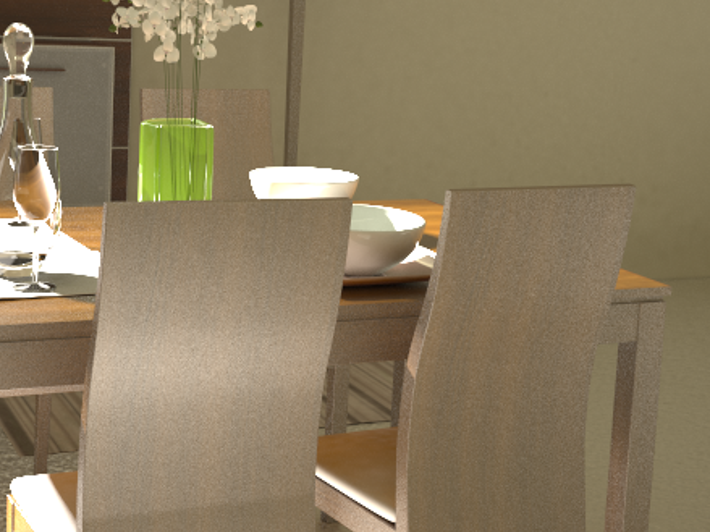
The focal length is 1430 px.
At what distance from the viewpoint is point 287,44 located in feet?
18.5

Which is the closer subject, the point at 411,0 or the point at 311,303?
the point at 311,303

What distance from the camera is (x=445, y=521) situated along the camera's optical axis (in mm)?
2369

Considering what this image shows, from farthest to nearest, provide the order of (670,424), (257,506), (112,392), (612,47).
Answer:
(612,47) → (670,424) → (257,506) → (112,392)

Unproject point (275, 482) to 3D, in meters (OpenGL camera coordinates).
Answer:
(-0.12, -0.32, -2.17)

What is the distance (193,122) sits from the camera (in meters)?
2.74

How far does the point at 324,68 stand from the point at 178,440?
377cm

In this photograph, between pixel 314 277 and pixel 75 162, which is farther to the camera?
pixel 75 162

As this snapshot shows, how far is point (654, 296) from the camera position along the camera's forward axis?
2.66 meters

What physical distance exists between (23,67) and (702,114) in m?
4.69

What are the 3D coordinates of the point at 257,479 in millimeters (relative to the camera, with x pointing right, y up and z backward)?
(-143, -315, -2161)

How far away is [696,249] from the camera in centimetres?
668

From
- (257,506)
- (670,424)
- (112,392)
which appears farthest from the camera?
(670,424)

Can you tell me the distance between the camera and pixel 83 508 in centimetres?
206

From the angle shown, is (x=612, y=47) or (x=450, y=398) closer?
(x=450, y=398)

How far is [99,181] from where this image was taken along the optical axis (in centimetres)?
504

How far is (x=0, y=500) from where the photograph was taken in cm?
361

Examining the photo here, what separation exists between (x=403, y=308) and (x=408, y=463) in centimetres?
27

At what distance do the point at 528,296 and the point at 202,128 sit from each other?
723 millimetres

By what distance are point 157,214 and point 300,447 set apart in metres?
0.46

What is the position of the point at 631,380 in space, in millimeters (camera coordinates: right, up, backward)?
(515, -213, -2681)

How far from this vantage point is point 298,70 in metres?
5.32

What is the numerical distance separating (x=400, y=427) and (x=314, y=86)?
3.52 m
